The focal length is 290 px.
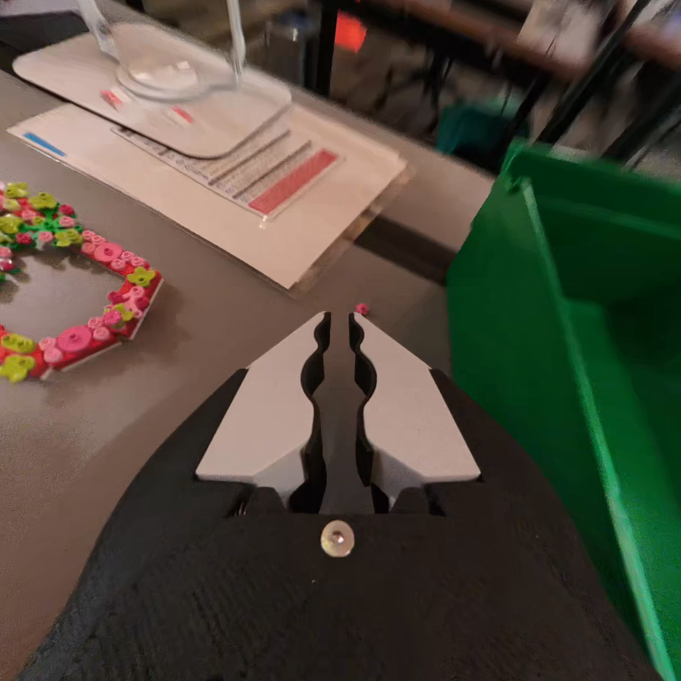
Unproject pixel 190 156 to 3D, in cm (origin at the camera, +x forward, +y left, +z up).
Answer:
(26.0, 13.7, 16.8)

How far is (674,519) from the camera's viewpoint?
0.18m

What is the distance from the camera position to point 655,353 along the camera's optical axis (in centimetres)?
23.5

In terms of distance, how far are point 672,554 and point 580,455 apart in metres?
0.17

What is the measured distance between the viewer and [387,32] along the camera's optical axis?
1167mm

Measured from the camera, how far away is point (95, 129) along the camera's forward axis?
10.04 inches

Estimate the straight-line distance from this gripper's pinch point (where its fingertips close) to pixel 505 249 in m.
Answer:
0.10

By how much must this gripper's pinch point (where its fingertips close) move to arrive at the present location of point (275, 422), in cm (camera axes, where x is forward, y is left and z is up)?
(-7.6, 1.7, -3.6)

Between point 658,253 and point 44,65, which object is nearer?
point 658,253

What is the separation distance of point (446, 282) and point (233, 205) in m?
0.19

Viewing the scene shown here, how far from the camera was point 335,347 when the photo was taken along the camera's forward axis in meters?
0.20

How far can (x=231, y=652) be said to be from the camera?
39mm

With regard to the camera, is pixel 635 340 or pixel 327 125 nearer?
pixel 635 340

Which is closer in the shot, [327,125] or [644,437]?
[644,437]

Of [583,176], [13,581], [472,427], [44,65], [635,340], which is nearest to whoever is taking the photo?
[472,427]

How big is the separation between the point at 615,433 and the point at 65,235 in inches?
15.73

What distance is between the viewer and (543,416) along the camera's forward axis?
109mm

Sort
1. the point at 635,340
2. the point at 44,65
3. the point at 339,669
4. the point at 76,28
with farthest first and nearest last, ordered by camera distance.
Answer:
1. the point at 76,28
2. the point at 44,65
3. the point at 635,340
4. the point at 339,669

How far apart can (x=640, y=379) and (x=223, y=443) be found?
1.010 ft

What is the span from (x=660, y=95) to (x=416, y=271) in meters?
0.28

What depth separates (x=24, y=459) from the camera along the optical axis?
0.14 metres

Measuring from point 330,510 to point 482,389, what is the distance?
4.20 inches

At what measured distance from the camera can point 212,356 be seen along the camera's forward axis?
0.602 ft

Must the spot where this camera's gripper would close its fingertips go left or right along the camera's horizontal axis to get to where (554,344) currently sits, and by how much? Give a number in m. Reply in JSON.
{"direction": "right", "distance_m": 0.081}

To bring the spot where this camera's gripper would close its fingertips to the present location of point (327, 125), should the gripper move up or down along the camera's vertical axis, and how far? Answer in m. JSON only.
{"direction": "up", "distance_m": 0.226}

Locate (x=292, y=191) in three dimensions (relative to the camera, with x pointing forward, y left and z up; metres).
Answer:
(0.260, 0.044, 0.136)

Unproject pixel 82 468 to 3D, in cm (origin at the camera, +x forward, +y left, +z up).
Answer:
(14.7, 13.3, -6.6)
